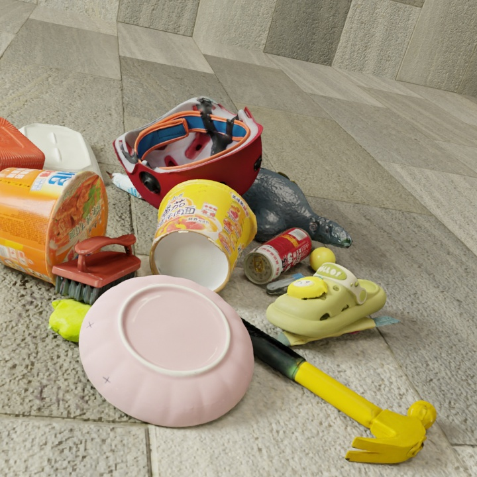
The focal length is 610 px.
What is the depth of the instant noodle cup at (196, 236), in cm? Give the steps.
Edge pixels: (221, 183), (192, 281)
Actual size parallel to the image plane ≈ 13.8 cm
Size in pixels = √((221 - 192)² + (281 - 183)²) = 102 px
Depth = focal length · actual size / size in pixels = 610 · 13.8 / 102 = 82.5 cm
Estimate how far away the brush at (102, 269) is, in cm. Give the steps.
Edge pixels: (56, 291), (135, 239)
Actual size parallel to the image plane ≈ 11.6 cm
Size in pixels = √((135 - 56)² + (291 - 239)²) = 95 px
Depth = focal length · actual size / size in pixels = 610 · 11.6 / 95 = 74.5 cm
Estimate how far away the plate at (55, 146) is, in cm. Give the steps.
Edge pixels: (19, 129), (101, 176)
Actual size parallel to the image plane ≈ 17.2 cm
Size in pixels = √((101 - 19)² + (176 - 129)²) = 95 px
Depth = focal length · actual size / size in pixels = 610 · 17.2 / 95 = 110.4 cm
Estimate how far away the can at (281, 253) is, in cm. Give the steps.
Edge pixels: (245, 275), (310, 236)
Actual size parallel to the image plane ≈ 11.4 cm
Size in pixels = √((310 - 245)² + (275 - 236)²) = 76 px
Depth = focal length · actual size / size in pixels = 610 · 11.4 / 76 = 91.5 cm
